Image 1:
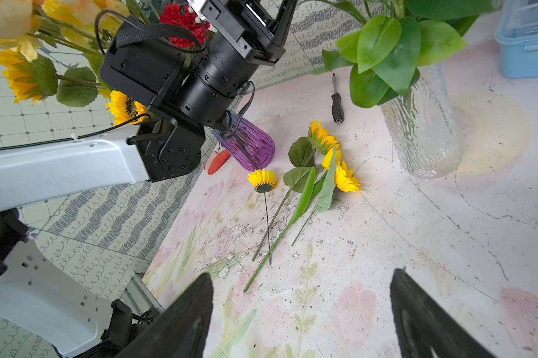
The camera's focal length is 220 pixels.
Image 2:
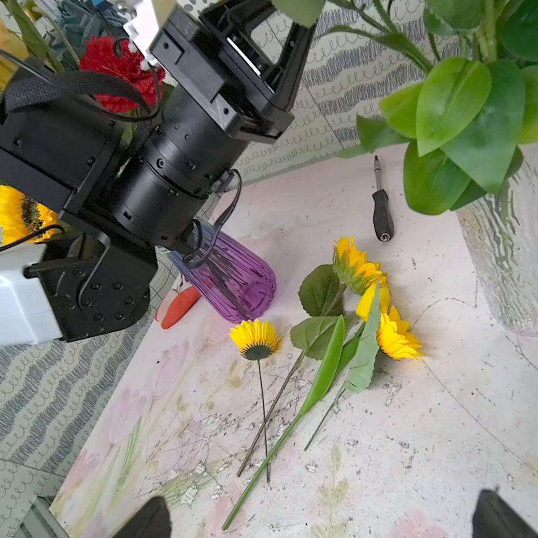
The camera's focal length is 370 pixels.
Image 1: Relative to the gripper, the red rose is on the left.
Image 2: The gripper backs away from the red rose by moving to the right.
